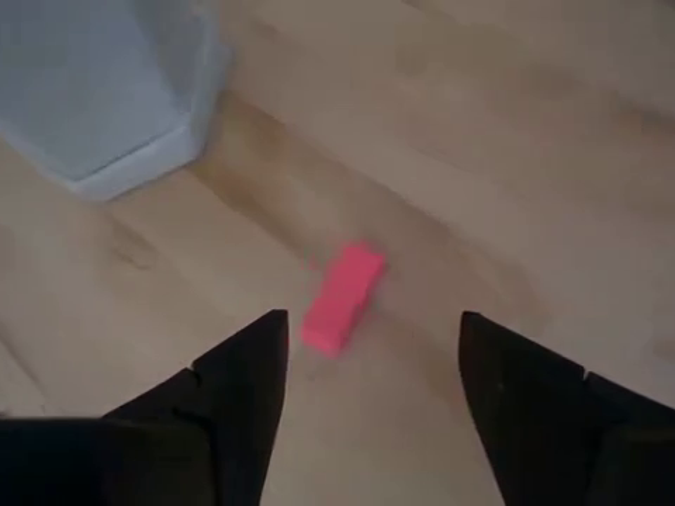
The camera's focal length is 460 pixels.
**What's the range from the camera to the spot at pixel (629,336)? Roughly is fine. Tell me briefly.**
The spot at pixel (629,336) is at a depth of 18 cm.

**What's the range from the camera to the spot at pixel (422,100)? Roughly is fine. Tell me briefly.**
The spot at pixel (422,100) is at a depth of 23 cm.

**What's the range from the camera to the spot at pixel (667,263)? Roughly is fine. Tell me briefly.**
The spot at pixel (667,263) is at a depth of 18 cm.

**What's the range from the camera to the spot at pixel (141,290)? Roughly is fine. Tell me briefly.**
The spot at pixel (141,290) is at a depth of 24 cm.

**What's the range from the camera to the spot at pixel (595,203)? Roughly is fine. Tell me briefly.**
The spot at pixel (595,203) is at a depth of 20 cm.

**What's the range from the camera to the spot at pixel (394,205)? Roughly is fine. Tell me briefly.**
The spot at pixel (394,205) is at a depth of 22 cm.

